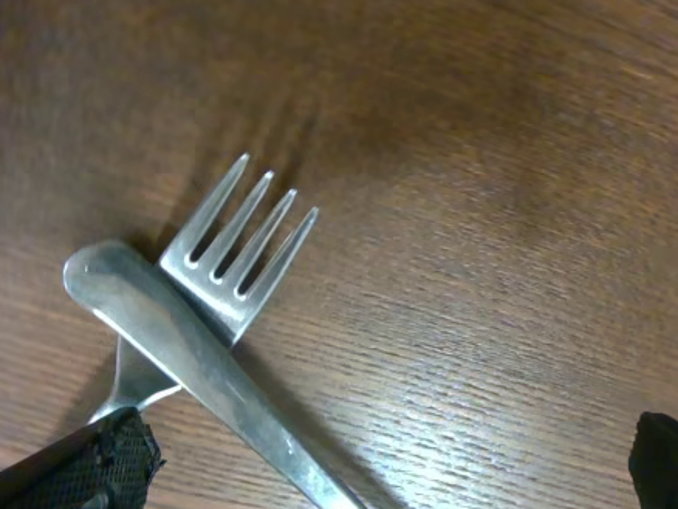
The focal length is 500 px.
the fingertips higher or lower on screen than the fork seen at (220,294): lower
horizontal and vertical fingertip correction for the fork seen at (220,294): left 1.6 in, up 0.4 in
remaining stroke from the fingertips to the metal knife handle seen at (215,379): 1.1 in
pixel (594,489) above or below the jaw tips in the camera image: below
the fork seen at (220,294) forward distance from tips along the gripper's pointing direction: 1.4 in
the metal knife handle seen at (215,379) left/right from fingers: left 1.7 in
